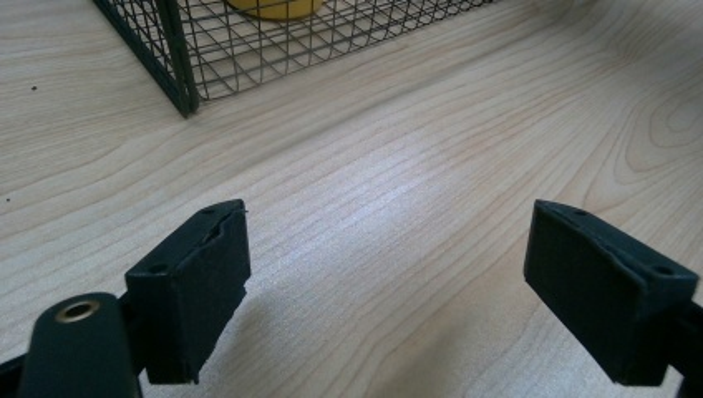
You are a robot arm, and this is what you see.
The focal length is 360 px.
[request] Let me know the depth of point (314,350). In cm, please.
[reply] Close to 10.4 cm.
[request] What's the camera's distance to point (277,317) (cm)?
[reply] It's about 10.8 cm away.
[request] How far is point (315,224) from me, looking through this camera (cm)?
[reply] Estimated at 12.9 cm.
